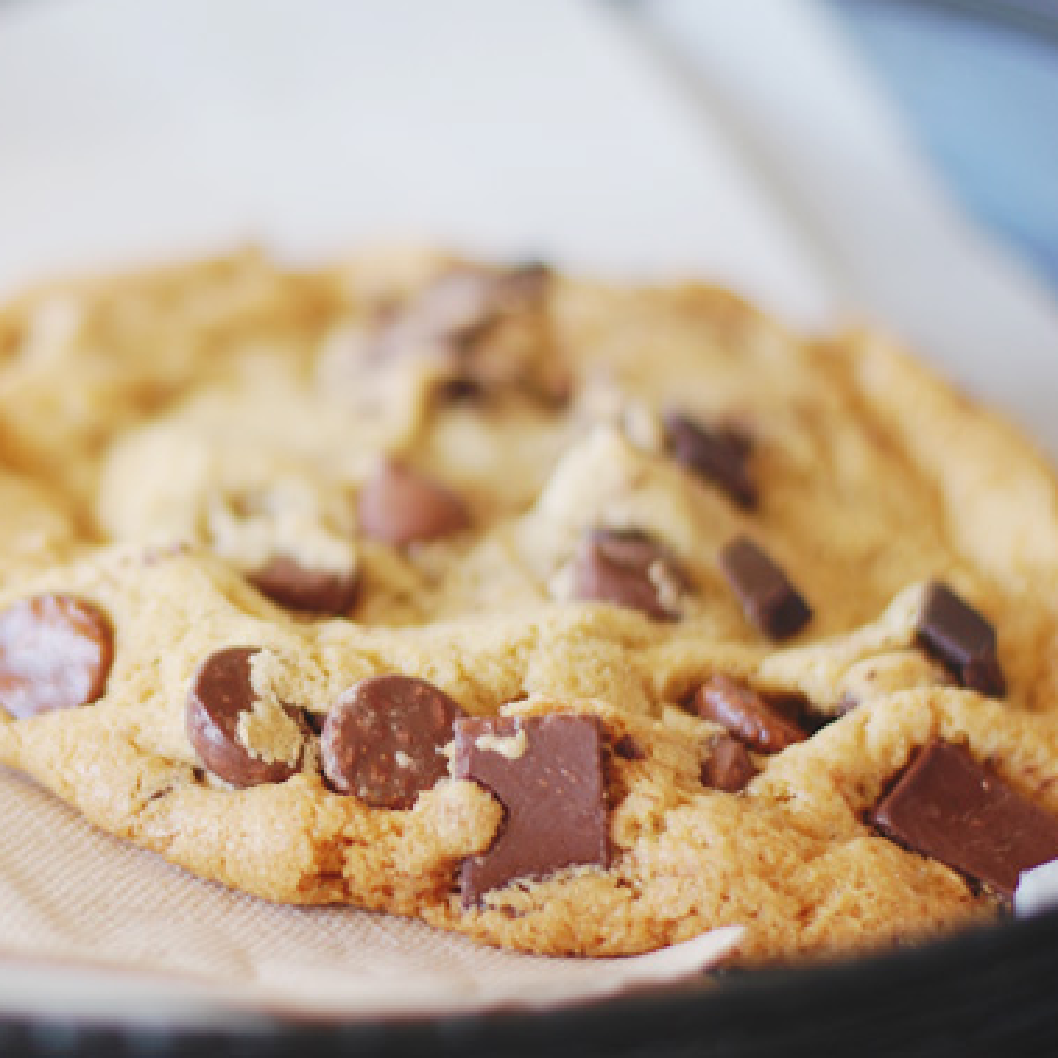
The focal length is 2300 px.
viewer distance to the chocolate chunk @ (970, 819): 6.6 in.
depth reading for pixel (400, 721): 6.7 in.
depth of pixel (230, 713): 6.7 in.
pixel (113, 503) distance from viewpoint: 8.1 in.
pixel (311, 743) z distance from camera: 6.7 in.
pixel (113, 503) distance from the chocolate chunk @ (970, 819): 3.1 in.
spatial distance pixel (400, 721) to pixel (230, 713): 0.5 in.
